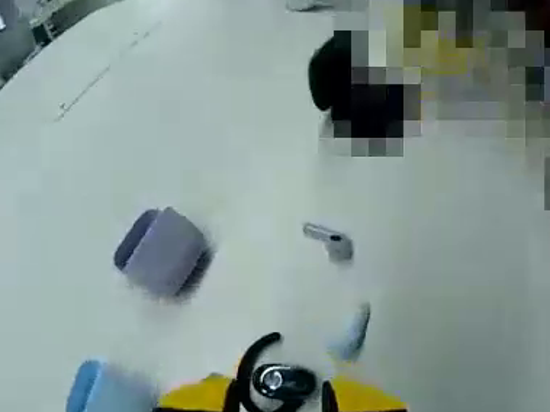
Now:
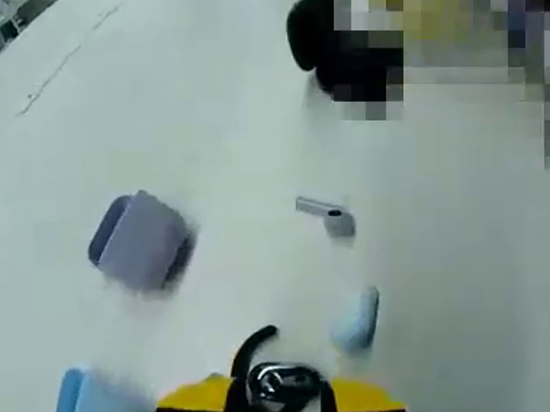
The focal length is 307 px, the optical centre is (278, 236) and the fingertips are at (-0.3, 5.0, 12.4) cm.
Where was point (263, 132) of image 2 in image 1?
[280, 164]
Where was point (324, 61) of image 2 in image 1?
[339, 102]
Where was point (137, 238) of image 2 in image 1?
[162, 249]
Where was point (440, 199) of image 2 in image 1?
[435, 229]
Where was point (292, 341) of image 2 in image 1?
[293, 347]
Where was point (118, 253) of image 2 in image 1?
[143, 260]
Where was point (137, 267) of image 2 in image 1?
[159, 275]
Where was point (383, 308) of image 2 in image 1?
[374, 323]
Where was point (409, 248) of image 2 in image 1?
[402, 272]
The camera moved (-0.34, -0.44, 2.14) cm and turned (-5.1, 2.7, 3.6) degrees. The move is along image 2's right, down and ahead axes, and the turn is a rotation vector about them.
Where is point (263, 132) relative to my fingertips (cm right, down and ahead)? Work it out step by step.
Match in image 1: (280, 164)
Lens distortion: small
Corrected for the turn = (280, 164) rotated by (5.1, -2.7, -3.6) degrees = (260, 135)
Shift in x = 260 - 263 = -3 px, too small to triangulate
Depth ~ 19.9 cm
Right of the camera ~ -1.1 cm
Down from the camera ~ -7.0 cm
From the fingertips = (right, down, depth) - fingertips = (-1.1, -7.0, 19.9) - (-0.3, 5.0, 12.4) = (-0.8, -12.0, 7.5) cm
Between the fingers? no
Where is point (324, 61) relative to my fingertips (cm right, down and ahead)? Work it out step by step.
Match in image 1: (339, 102)
Lens distortion: too large to triangulate
Depth ~ 19.3 cm
Right of the camera ~ 3.3 cm
Down from the camera ~ -12.6 cm
From the fingertips = (right, down, depth) - fingertips = (3.3, -12.6, 19.3) - (-0.3, 5.0, 12.4) = (3.6, -17.6, 6.9) cm
Between the fingers? no
